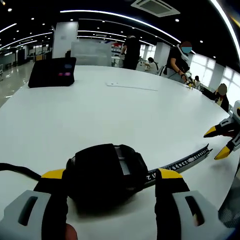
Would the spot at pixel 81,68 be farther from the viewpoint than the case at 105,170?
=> yes
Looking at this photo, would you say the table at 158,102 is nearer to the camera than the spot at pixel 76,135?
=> no
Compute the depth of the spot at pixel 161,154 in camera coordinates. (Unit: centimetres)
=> 20.1
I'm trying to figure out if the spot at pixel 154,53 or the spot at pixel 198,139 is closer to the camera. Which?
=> spot at pixel 198,139
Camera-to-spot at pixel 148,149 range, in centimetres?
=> 20.6
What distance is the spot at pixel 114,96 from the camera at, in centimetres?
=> 38.3
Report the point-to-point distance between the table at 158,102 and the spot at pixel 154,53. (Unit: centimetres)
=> 678.7
